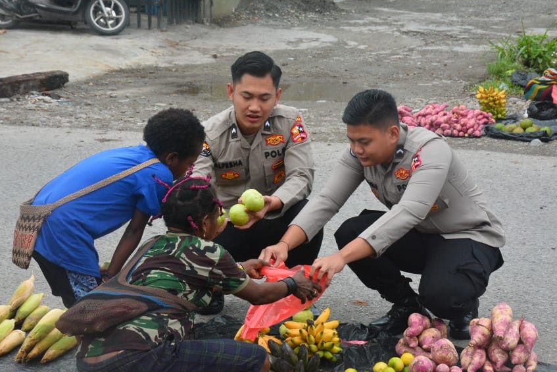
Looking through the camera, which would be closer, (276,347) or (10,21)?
(276,347)

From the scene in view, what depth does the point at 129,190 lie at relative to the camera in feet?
12.2

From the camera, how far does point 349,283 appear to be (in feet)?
16.1

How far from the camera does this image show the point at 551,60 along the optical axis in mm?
10869

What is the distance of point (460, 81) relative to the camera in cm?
1146

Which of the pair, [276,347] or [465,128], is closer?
[276,347]

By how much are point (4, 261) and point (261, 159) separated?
1.93m

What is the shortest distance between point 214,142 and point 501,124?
4.91 m

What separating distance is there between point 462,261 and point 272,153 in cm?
132

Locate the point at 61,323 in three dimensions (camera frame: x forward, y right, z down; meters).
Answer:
(2.99, -0.85, 0.54)

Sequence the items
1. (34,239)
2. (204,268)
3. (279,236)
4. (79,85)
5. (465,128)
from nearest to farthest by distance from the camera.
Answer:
(204,268)
(34,239)
(279,236)
(465,128)
(79,85)

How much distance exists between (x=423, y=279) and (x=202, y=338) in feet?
3.93

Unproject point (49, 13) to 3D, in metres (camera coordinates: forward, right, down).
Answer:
(13.84, -4.15, -3.12)

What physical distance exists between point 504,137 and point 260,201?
196 inches

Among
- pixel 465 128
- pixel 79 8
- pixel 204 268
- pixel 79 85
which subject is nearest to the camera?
pixel 204 268

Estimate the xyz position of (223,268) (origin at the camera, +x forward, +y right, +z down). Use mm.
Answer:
(3079, -223, 334)

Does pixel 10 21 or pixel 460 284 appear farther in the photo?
pixel 10 21

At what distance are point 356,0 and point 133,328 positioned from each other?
1948cm

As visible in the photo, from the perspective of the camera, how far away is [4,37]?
1328cm

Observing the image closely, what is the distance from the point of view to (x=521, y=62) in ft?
36.9

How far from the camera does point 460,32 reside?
639 inches

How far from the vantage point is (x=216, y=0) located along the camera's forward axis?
16.7 m

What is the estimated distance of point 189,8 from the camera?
15.9m
